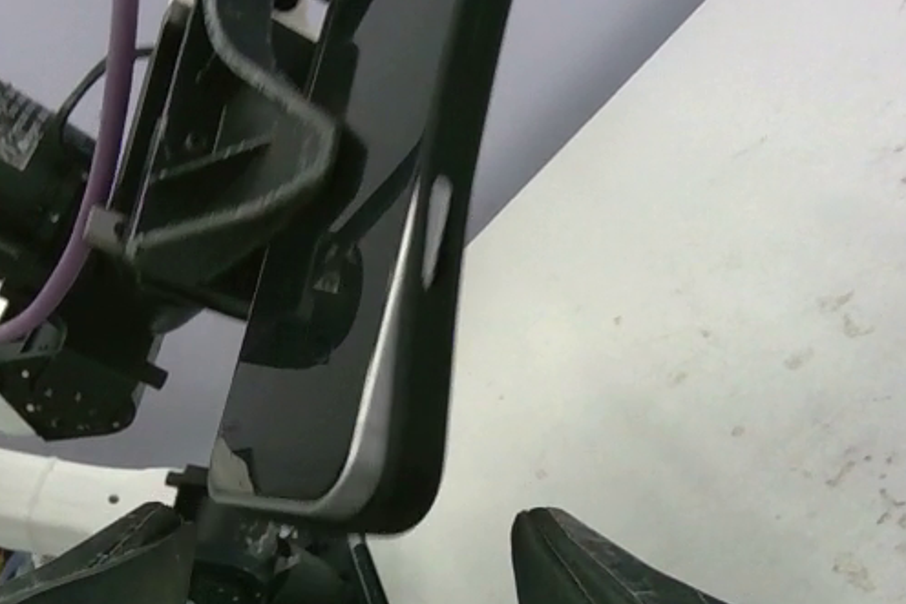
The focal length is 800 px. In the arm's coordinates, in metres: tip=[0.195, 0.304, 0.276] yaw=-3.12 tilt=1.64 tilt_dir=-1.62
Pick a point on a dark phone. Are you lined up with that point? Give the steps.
Dark phone: pixel (329, 442)
Where the gripper would land, going straight down: (349, 519)
Gap right in the picture ~ 0.008 m, after correcting for the viewing angle (in raw pixels, the point is left of the landing spot)
Gap up in the picture ~ 0.005 m
Picture right, in the arm's axes = (cos(yaw), sin(yaw)) = (cos(-3.12), sin(-3.12)) = (-1.000, -0.022)
Picture up, in the arm's axes = (-sin(yaw), cos(yaw)) = (0.022, -1.000)
Move = gap right * picture right + gap up * picture up = 0.008 * (-1.000, -0.022) + 0.005 * (0.022, -1.000) = (-0.008, -0.005) m
New position = tip + move = (0.195, 0.304) + (-0.008, -0.005) = (0.187, 0.299) m
Length of the move = sqrt((-0.008)**2 + (-0.005)**2) = 0.009 m
Lined up (within 0.02 m)? 0.009 < 0.02, so yes
